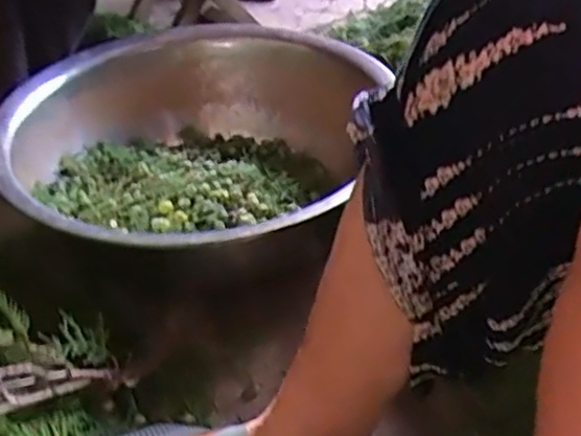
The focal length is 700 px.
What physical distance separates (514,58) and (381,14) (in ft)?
2.84

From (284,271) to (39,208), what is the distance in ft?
0.81

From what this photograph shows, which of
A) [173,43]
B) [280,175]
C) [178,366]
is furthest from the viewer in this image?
[173,43]

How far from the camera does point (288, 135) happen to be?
95.8cm

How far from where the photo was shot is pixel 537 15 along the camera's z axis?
1.125ft

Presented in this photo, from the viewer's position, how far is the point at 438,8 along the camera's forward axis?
0.37 meters

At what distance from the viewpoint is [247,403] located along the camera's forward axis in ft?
2.11

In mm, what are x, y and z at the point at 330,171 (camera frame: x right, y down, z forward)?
(52, -59, 895)

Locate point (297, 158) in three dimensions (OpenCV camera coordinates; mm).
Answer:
(9, -79, 921)

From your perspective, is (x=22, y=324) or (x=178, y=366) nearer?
(x=22, y=324)

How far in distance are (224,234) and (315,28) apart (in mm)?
810

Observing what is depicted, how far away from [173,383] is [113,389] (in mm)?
93

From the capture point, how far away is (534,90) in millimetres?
357

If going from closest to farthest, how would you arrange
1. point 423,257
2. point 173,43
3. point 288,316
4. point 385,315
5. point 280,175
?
point 423,257 < point 385,315 < point 288,316 < point 280,175 < point 173,43

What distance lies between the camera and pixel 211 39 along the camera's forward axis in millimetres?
939

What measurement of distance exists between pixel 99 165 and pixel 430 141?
22.41 inches

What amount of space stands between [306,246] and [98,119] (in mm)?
354

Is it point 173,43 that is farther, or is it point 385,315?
point 173,43

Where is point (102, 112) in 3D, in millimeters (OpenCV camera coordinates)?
(-242, -136, 899)

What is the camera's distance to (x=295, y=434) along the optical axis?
0.49 metres

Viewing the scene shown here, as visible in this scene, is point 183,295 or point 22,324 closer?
point 22,324

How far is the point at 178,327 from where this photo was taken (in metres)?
0.71

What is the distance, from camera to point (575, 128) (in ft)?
1.16
